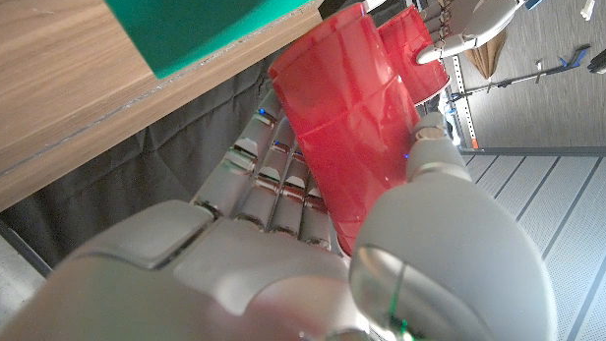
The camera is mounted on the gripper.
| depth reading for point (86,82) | 27 centimetres |
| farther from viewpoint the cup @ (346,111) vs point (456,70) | Point (456,70) |
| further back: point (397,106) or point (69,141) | Point (69,141) |
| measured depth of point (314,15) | 65 centimetres |
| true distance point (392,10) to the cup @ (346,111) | 121 centimetres |
